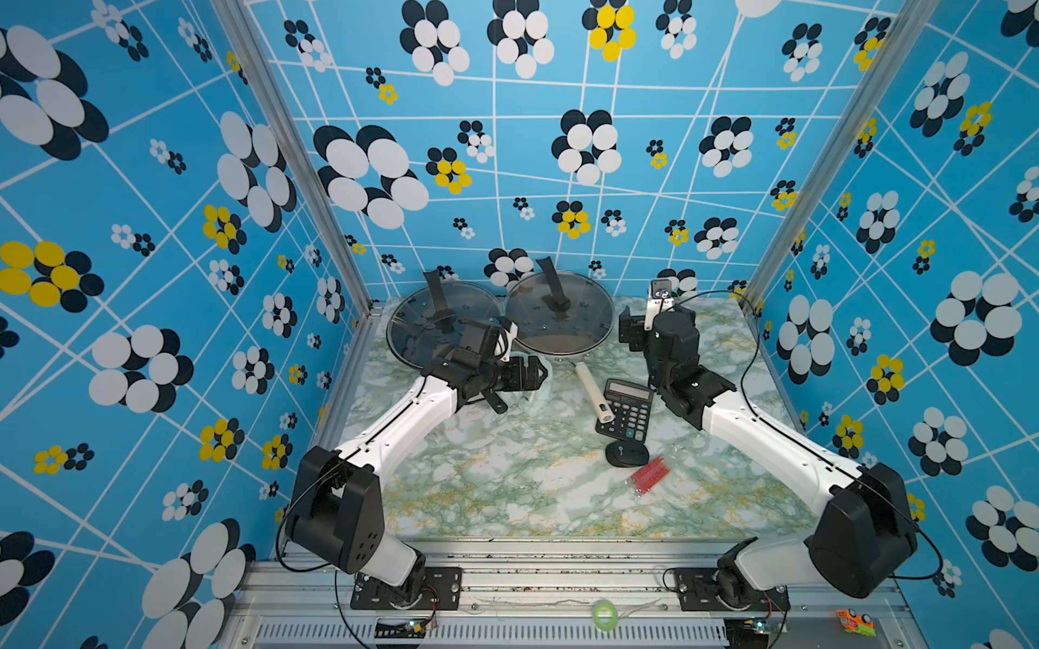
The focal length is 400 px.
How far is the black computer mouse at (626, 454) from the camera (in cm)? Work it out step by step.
Edges: (604, 454), (649, 454)
Physical size ≈ 10.4 cm
Size in the image = 649 − 604 = 45 px
Distance from the camera = focal length × physical size / size in the image = 400 × 10.4 / 45 = 92.4 cm
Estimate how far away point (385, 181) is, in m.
0.96
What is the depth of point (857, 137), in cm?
84.0
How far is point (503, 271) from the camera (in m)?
1.19
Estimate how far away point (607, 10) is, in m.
0.72
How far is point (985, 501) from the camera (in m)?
0.61
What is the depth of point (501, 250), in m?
1.13
